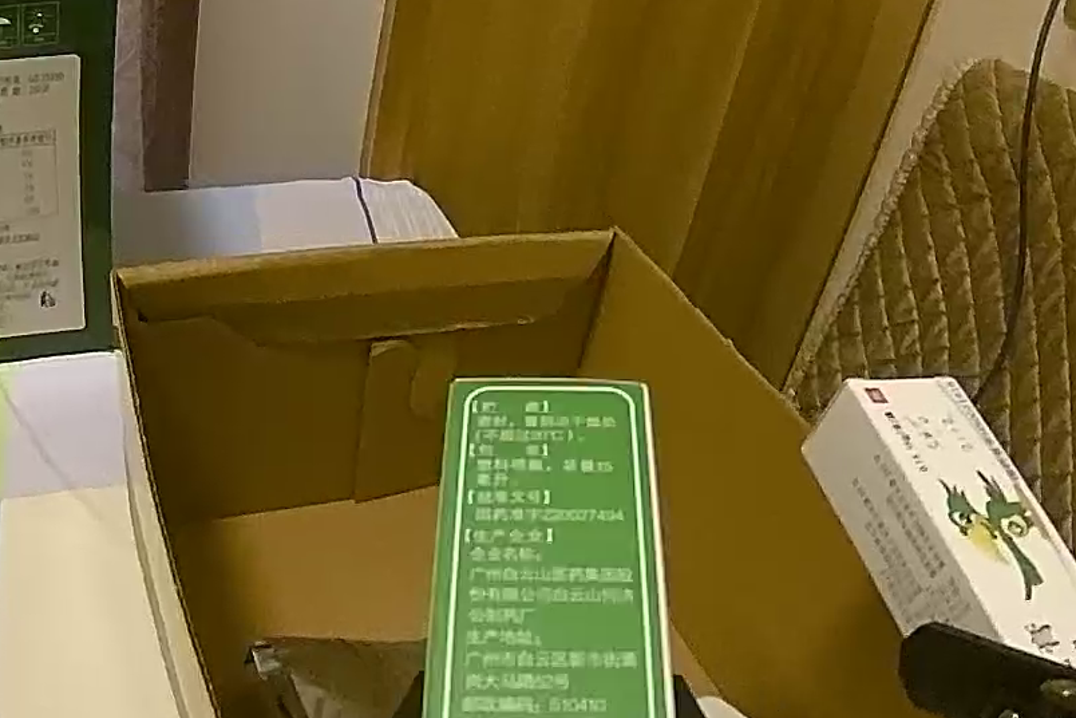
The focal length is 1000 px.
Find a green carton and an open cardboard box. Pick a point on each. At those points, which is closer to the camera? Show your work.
Green carton: at (548, 616), depth ≈ 12.0 cm
Open cardboard box: at (672, 348), depth ≈ 39.9 cm
Comparison: 12.0 < 39.9
Closer: green carton
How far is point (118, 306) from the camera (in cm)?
31.7
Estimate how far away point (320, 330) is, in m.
0.38
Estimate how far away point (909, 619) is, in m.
0.21
